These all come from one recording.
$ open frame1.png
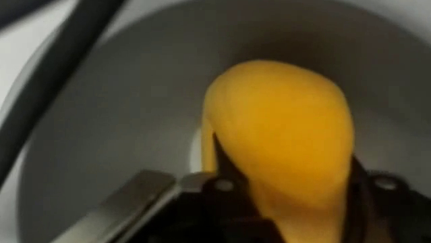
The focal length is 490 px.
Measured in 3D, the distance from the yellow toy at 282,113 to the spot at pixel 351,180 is 2.7 cm.
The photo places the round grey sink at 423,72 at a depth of 13.5 cm.
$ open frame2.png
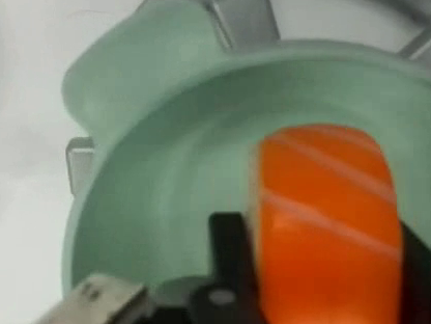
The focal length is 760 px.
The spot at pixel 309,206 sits 14.8 cm from the camera.
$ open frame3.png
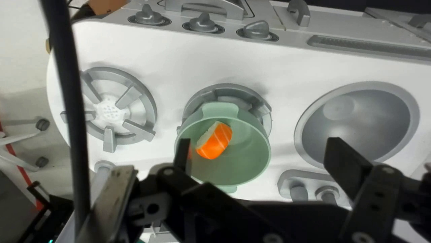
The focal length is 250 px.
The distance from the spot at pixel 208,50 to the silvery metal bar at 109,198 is 24.5 cm.
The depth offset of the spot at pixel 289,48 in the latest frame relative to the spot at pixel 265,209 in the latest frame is 20.7 cm.
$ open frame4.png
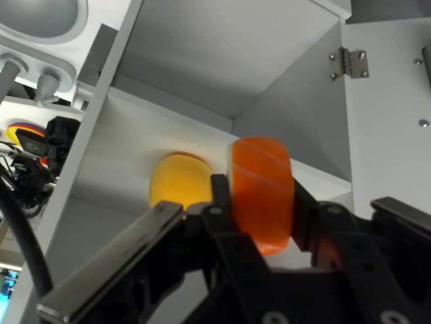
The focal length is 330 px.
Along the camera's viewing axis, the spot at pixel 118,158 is 33.2 cm out.
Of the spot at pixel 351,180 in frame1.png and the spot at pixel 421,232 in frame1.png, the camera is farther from the spot at pixel 351,180 in frame1.png.
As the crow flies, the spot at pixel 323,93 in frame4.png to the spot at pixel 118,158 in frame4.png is 26.3 cm.
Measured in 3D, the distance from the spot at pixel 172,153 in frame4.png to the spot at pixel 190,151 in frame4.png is 1.9 cm.
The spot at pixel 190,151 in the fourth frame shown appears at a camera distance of 29.7 cm.
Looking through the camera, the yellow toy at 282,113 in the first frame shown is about 13.2 cm away.
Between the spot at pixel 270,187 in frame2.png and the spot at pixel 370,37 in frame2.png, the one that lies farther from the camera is the spot at pixel 370,37 in frame2.png.
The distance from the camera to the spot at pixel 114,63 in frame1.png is 14.0 cm.
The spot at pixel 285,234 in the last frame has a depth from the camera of 14.6 cm.
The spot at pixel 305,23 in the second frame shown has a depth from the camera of 22.6 cm.
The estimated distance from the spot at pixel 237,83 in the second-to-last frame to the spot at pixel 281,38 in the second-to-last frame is 8.7 cm.
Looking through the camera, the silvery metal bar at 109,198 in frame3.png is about 9.3 cm away.
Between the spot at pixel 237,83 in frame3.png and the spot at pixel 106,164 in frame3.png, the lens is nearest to the spot at pixel 237,83 in frame3.png.
